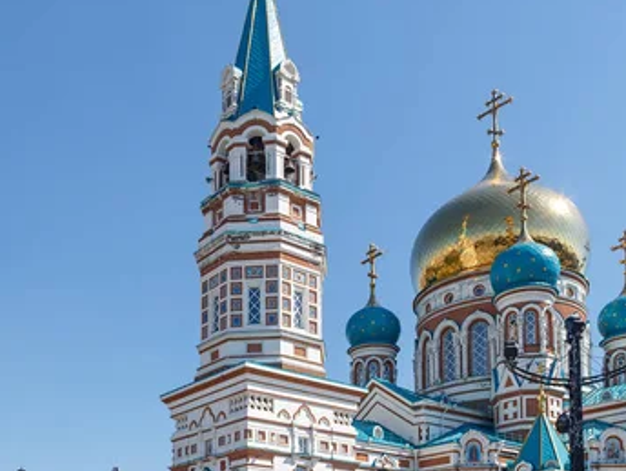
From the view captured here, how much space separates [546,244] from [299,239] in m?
15.4

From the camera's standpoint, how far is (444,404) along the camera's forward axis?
40707mm

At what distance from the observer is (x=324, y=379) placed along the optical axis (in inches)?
1288

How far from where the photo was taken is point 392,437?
127ft

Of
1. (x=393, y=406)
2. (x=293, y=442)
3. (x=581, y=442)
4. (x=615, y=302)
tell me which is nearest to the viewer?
(x=581, y=442)

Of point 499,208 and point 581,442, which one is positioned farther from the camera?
point 499,208

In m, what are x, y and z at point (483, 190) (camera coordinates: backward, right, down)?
(-46.00, 7.01, -1.88)

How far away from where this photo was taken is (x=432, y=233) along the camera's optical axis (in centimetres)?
4681

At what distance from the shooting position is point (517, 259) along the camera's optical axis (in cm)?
4167

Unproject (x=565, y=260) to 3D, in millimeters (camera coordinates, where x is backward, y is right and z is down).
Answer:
(-45513, 10221, 1021)

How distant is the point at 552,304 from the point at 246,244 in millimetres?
14126

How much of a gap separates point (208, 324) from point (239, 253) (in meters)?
2.48

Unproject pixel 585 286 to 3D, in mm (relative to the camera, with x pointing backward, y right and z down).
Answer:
(-46565, 11269, 2098)

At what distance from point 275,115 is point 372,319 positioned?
16.9m

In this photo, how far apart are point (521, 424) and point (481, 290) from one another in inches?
259

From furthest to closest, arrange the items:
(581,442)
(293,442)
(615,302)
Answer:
1. (615,302)
2. (293,442)
3. (581,442)

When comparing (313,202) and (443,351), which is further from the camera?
(443,351)

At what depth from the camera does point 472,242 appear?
45147mm

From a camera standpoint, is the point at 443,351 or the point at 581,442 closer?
the point at 581,442

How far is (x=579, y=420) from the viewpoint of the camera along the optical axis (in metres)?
14.0

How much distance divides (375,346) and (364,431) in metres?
11.6

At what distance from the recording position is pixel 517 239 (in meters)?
43.7

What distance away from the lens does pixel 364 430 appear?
1460 inches
